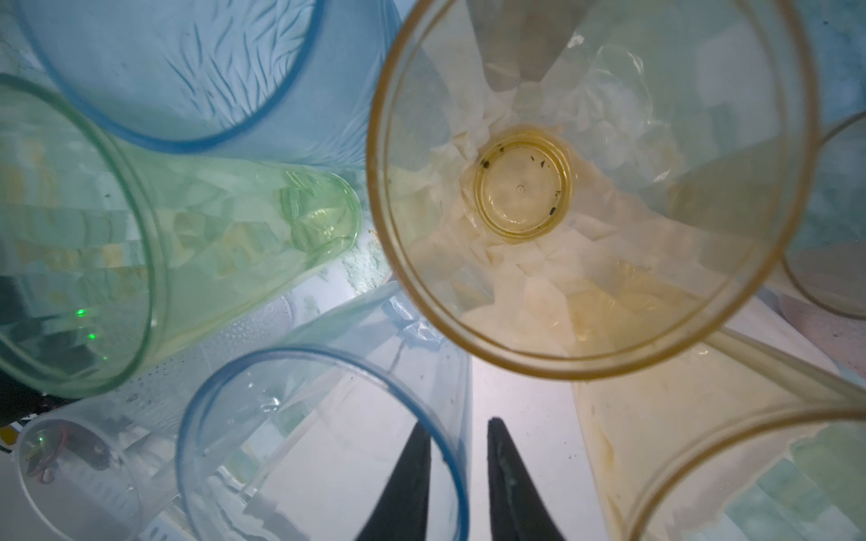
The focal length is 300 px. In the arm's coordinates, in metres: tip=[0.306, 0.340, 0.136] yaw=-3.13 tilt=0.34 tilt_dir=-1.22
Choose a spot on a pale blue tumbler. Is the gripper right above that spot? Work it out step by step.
Pale blue tumbler: at (185, 74)
Going straight down, the gripper lands at: (454, 434)
Gap right in the image ≈ -0.096 m
Gap up in the image ≈ 0.109 m
Image right, in the arm's axes = (cos(yaw), sin(yaw)) = (cos(-3.13), sin(-3.13)) = (-1.000, -0.012)
Image up, in the arm's axes = (-sin(yaw), cos(yaw)) = (0.012, -1.000)
Move = gap right × image right + gap up × image up = -0.096 × (-1.000, -0.012) + 0.109 × (0.012, -1.000) = (0.097, -0.108) m
Goal = tip + move = (0.306, 0.340) + (0.097, -0.108) = (0.403, 0.232) m
Distance to move = √(0.097² + (-0.108)²) = 0.145 m
Lined up (within 0.02 m)? 0.145 ≥ 0.02, so no
